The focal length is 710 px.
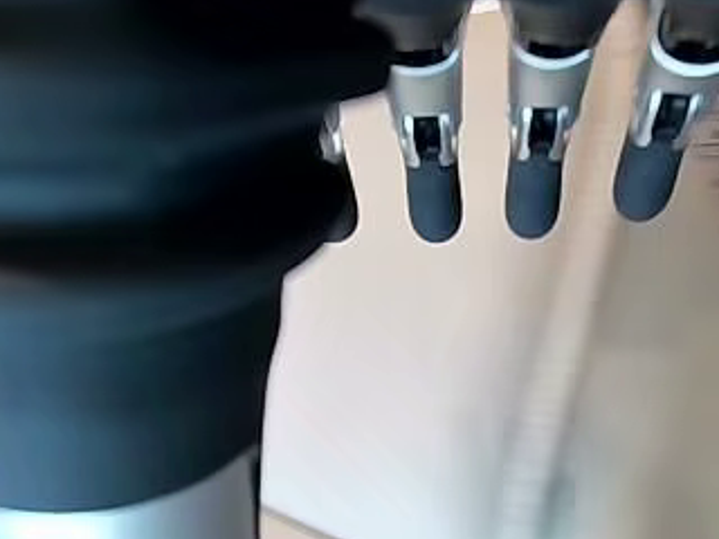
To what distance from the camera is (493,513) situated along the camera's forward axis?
271 millimetres

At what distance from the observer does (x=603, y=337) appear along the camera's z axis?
298 millimetres

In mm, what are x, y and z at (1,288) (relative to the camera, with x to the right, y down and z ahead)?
(-24, 1, 49)

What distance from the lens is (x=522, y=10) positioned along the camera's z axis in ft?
0.303

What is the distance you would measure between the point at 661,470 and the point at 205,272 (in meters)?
0.346

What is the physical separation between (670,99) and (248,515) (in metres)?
0.102

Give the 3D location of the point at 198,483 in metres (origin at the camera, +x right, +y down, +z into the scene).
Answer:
(-0.019, 0.025, 0.080)

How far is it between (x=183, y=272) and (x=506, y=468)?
240mm

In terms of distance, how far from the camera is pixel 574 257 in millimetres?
283

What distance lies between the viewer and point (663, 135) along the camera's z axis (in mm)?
140

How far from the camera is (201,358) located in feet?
0.188

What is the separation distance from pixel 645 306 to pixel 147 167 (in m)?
0.309

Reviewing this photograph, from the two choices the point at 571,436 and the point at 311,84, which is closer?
the point at 311,84

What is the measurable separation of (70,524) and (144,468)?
0.010 meters

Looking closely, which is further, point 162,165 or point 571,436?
point 571,436

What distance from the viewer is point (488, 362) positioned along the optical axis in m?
0.266

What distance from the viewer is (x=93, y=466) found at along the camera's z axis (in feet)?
0.216

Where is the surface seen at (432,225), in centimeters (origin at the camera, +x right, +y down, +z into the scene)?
(2.0, -1.1, 19.0)

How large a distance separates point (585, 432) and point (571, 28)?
0.229 metres

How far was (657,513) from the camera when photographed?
1.114 ft

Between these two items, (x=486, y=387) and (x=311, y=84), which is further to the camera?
(x=486, y=387)
